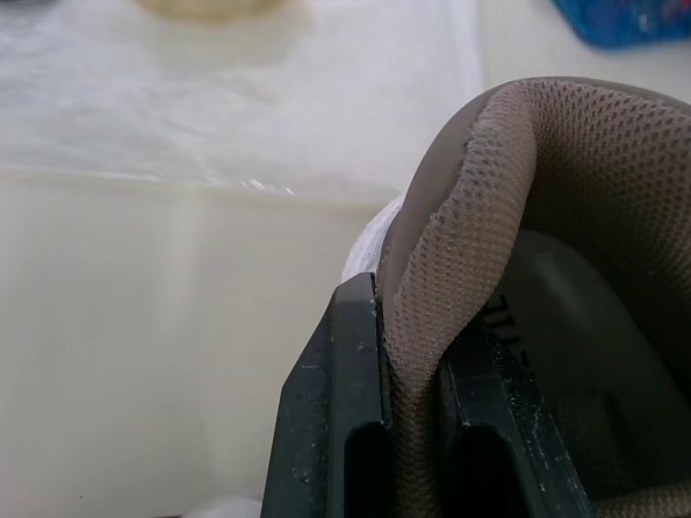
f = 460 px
Out of pixel (567,148) and pixel (85,149), the one further from the camera is pixel (85,149).
Pixel (112,78) appears at a camera distance of 22.1 cm.
The distance from the camera to pixel (419,19) is 25.5 cm.
Pixel (346,308) appears at a camera distance of 7.1 cm.
In camera coordinates, pixel (564,288) has a depth of 10.0 cm.
From where the picture was taken, pixel (468,144) is about 6.1 cm away.
